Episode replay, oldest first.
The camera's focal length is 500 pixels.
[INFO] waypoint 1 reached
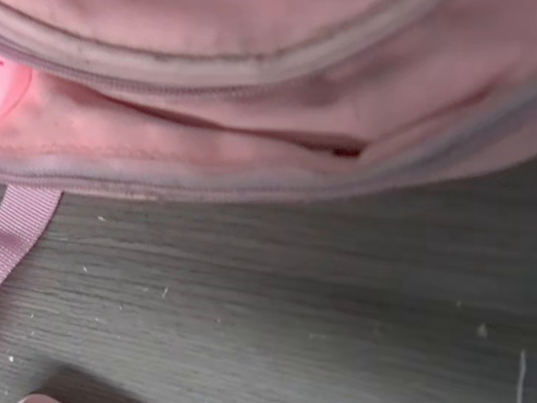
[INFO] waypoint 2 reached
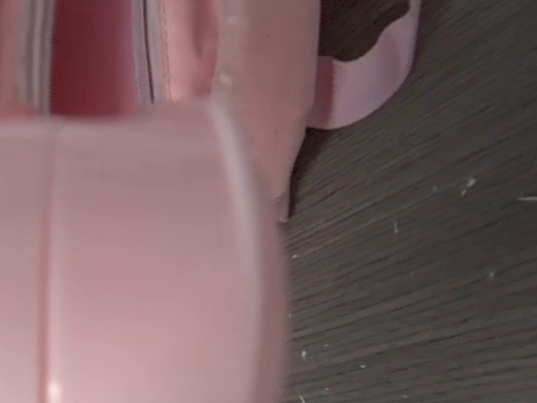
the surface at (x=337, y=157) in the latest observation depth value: 23.5 cm
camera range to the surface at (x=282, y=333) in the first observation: 17.5 cm
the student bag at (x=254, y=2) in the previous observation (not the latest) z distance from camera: 14.4 cm
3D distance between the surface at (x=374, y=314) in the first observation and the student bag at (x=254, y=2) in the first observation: 9.3 cm
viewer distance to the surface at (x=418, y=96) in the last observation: 21.9 cm
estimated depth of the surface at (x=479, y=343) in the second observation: 19.7 cm
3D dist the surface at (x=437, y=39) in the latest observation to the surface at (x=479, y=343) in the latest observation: 10.0 cm
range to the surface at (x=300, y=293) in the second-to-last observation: 17.5 cm
